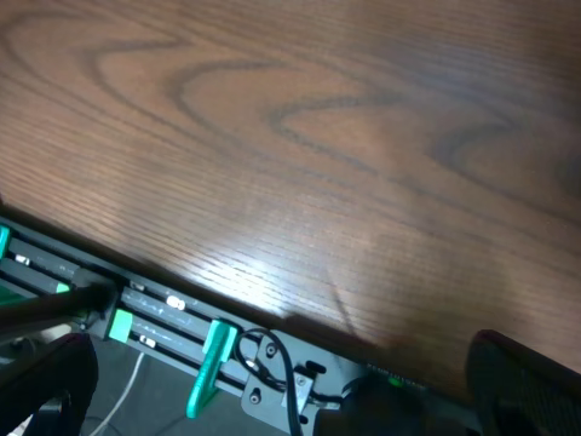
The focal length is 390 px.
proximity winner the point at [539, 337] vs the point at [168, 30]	point at [539, 337]
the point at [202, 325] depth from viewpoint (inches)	12.4
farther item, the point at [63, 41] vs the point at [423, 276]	point at [63, 41]
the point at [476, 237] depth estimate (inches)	11.9
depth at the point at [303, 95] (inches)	12.9
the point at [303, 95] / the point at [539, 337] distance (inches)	10.2
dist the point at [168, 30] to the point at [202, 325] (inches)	10.4
